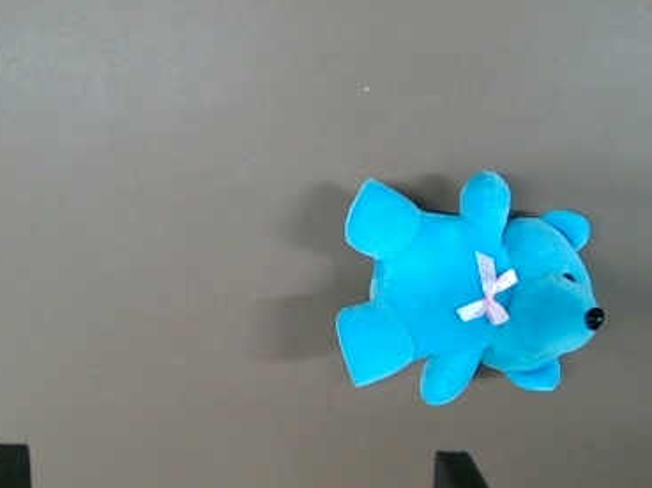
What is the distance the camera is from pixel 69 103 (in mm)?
523

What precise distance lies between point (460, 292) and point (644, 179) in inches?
6.79

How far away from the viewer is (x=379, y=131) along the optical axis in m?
0.532

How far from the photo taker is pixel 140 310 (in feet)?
1.833

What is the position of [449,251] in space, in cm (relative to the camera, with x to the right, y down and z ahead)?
(9.0, 0.6, 51.3)

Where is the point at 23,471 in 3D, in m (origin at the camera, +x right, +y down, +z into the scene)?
(-0.062, 0.046, 0.136)

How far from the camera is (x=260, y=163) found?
537mm

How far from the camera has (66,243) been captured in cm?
54.5

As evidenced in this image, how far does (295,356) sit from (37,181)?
0.832 ft

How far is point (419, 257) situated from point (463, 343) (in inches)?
2.87

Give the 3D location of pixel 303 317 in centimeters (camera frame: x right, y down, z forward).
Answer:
(-2.0, 6.0, 56.2)

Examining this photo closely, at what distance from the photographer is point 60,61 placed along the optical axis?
517 mm

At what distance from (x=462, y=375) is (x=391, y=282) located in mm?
92

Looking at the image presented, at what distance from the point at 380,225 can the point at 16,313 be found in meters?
0.310

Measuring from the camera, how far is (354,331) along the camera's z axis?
51.0cm

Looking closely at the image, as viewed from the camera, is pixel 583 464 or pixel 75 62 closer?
pixel 75 62

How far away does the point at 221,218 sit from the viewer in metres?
0.545

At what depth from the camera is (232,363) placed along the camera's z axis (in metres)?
0.569

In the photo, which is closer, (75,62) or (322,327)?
(75,62)

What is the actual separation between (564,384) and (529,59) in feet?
0.892

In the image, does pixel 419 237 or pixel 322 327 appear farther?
pixel 322 327
